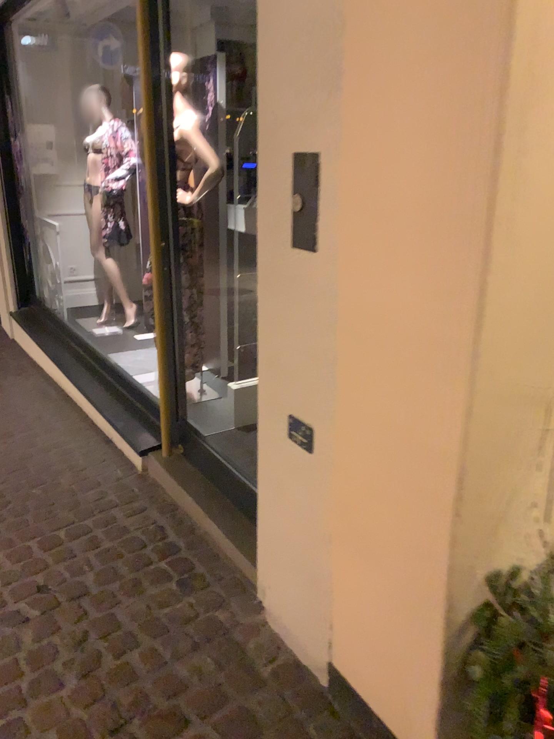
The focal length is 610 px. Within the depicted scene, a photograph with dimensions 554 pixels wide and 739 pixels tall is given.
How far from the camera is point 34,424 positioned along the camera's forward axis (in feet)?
11.4

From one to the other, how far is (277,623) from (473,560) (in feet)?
3.01

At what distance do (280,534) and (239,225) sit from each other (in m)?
1.27

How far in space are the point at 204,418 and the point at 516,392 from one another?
7.37ft

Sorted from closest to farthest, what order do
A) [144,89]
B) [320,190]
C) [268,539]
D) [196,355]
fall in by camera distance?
[320,190] < [268,539] < [144,89] < [196,355]

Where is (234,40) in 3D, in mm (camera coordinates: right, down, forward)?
(-155, -1180, 2248)

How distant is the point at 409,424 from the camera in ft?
3.81

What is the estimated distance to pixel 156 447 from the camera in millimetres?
2846

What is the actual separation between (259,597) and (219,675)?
319 mm

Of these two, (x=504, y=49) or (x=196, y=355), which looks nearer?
(x=504, y=49)

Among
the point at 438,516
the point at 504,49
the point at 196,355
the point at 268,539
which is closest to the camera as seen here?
the point at 504,49

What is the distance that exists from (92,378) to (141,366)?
0.39m

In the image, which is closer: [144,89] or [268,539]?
[268,539]

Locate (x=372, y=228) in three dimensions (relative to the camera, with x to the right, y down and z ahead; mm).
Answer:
(183, -253, 1158)

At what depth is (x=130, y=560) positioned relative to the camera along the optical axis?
221cm

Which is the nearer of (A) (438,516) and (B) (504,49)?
(B) (504,49)

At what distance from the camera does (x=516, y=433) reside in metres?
1.08

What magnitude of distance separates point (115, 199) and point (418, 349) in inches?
156

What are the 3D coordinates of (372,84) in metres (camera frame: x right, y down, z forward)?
(0.17, -0.49, 1.08)

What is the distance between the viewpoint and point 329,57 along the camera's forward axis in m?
1.21

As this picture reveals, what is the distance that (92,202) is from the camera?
4.63 metres

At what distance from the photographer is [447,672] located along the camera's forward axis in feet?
3.95

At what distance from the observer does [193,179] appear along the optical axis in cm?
239
